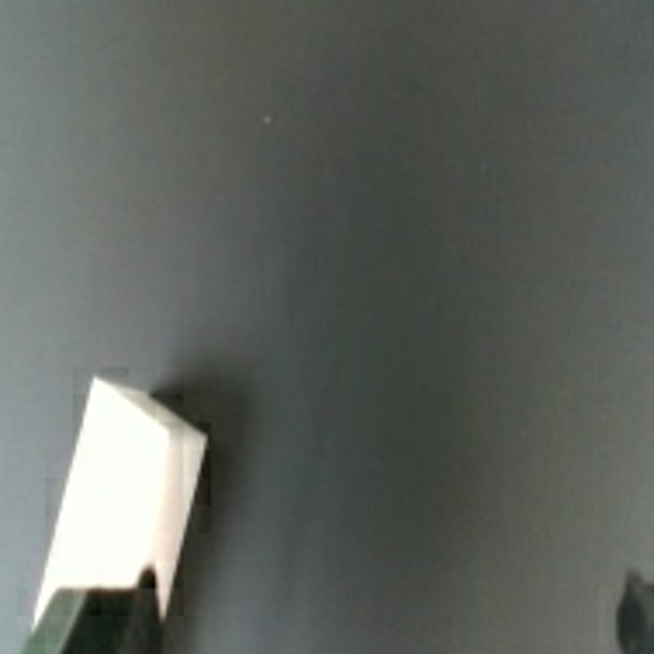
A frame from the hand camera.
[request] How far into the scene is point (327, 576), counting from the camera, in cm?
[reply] Around 15.9cm.
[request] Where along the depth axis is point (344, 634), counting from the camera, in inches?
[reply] Maybe 6.2in.
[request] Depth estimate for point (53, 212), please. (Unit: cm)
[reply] Point (53, 212) sits about 17.5cm away.
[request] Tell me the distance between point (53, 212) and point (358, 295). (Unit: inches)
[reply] Looks like 3.8in.
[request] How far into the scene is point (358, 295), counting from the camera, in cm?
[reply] That's 16.4cm.
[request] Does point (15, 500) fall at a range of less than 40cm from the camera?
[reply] Yep
